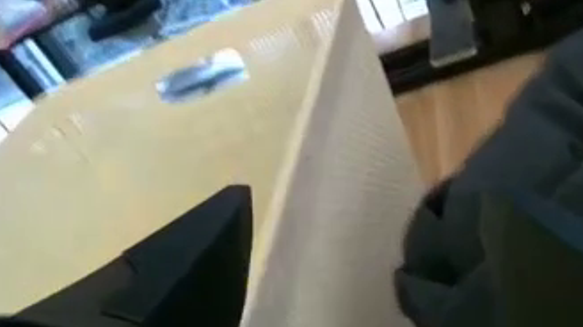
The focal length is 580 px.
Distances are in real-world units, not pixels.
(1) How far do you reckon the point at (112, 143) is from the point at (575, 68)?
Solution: 16.2 in
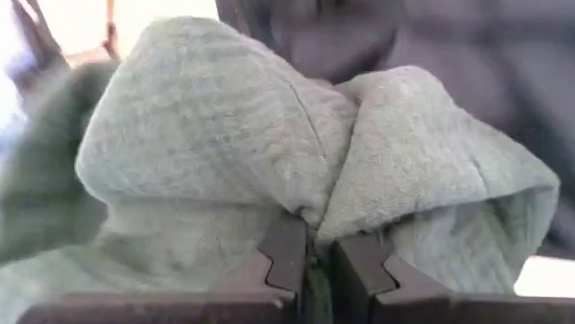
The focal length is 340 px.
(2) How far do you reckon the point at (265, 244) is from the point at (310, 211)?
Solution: 0.8 in
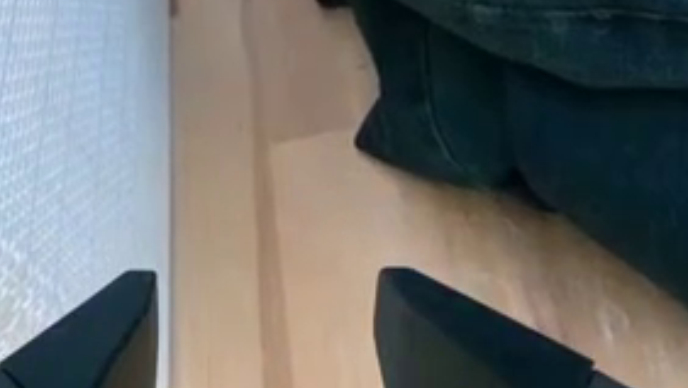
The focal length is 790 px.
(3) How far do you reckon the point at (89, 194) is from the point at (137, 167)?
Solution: 2.8 in
